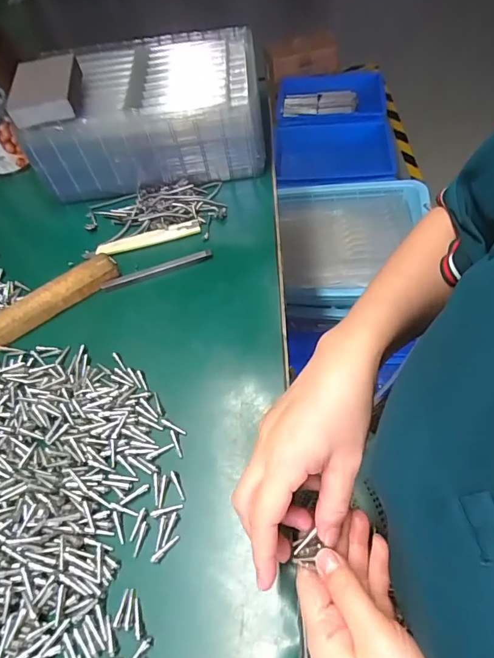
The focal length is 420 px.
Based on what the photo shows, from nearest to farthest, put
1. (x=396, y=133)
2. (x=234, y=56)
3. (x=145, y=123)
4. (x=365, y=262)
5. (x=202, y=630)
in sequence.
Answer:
(x=202, y=630) → (x=145, y=123) → (x=234, y=56) → (x=365, y=262) → (x=396, y=133)

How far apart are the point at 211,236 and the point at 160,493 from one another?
0.284 m

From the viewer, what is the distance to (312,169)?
5.439ft

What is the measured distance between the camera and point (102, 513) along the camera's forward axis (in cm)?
33.0

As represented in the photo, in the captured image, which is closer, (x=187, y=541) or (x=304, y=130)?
(x=187, y=541)

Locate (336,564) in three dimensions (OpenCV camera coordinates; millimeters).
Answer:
(55, 144, 258)

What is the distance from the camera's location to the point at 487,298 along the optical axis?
0.732ft

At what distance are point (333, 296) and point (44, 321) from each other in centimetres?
49.4

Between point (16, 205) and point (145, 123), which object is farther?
point (16, 205)

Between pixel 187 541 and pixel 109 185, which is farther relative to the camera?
pixel 109 185

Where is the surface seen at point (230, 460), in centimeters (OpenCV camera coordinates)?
(-1.3, 10.6, 34.2)

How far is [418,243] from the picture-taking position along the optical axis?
35.2cm

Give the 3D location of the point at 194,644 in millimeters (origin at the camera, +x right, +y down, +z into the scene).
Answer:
(-35, 209, 279)

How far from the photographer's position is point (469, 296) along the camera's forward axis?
9.40 inches

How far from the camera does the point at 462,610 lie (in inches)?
7.15

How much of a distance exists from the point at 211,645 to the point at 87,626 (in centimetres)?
8.6

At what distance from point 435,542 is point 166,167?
18.58 inches

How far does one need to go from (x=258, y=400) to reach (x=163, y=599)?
0.531 ft

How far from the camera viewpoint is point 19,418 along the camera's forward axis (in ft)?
1.245

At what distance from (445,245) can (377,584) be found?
0.256 m

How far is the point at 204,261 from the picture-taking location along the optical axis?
0.465 m

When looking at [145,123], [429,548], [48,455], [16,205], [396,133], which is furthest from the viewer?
[396,133]

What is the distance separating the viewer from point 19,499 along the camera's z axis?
0.337m
